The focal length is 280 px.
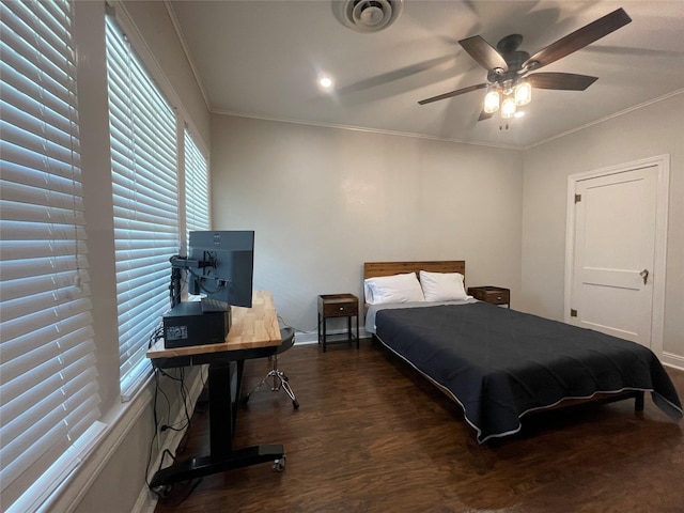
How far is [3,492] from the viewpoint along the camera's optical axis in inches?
24.4

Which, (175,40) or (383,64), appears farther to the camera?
(383,64)

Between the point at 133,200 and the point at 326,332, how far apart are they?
2720 mm

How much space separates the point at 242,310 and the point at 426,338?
1.50m

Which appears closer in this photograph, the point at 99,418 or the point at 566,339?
the point at 99,418

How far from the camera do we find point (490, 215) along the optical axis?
4348mm

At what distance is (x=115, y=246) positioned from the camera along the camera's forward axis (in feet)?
3.84

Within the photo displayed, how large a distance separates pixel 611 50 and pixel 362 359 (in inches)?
137

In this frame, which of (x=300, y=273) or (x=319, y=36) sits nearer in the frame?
(x=319, y=36)

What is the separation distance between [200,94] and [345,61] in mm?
1519

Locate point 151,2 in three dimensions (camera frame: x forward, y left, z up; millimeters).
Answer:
(1530, 1053, 1402)

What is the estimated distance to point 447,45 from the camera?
6.92 ft

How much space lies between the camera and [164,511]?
1.32 meters

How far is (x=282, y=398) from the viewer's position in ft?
7.52

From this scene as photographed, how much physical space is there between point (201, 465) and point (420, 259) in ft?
11.1

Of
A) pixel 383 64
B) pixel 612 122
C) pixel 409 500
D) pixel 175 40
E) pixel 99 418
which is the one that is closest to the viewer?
pixel 99 418

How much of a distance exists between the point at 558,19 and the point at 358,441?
123 inches

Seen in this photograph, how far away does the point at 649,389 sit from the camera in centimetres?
195

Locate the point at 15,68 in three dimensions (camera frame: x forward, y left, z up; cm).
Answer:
(69, 81, 46)

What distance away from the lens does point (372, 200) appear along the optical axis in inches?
150

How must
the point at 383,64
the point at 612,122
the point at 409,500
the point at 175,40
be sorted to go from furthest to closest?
1. the point at 612,122
2. the point at 383,64
3. the point at 175,40
4. the point at 409,500

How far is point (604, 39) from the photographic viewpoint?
203 centimetres

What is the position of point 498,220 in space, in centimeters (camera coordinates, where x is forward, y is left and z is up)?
(439, -248, 57)
